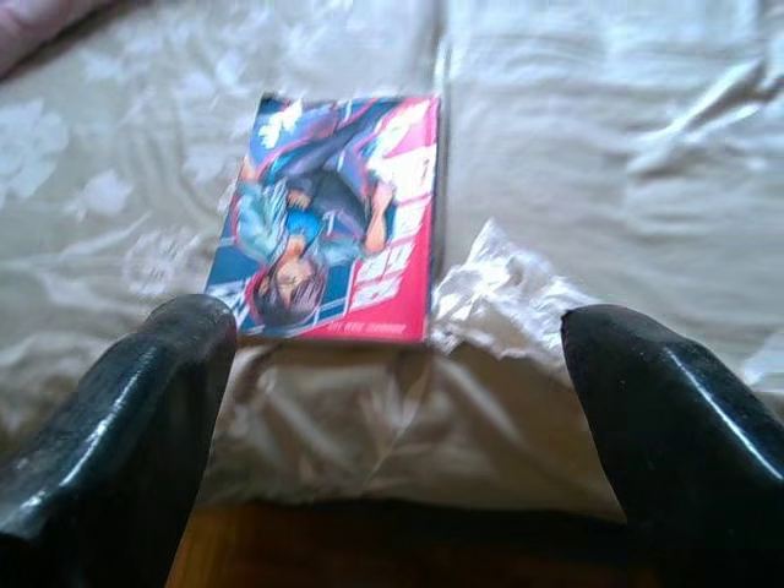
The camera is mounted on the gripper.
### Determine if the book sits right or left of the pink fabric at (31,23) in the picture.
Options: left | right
right

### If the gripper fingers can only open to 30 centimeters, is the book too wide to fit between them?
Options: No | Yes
No

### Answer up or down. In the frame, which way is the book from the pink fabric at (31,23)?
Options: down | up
down

